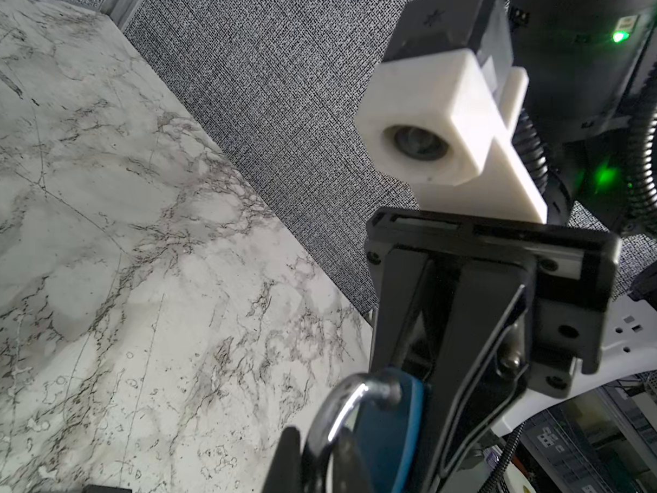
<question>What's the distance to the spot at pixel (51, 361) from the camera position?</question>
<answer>24.7 centimeters</answer>
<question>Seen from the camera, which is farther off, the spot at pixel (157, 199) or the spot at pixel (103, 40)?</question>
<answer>the spot at pixel (103, 40)</answer>
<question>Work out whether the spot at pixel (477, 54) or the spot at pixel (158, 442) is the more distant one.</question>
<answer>the spot at pixel (158, 442)</answer>
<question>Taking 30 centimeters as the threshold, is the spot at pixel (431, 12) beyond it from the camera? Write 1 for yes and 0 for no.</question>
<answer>0</answer>
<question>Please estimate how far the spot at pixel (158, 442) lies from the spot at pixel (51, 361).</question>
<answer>9.5 centimeters</answer>
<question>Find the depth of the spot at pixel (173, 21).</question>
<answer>64.6 centimeters</answer>
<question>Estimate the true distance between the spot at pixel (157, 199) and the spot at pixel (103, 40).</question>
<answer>30.1 centimeters</answer>
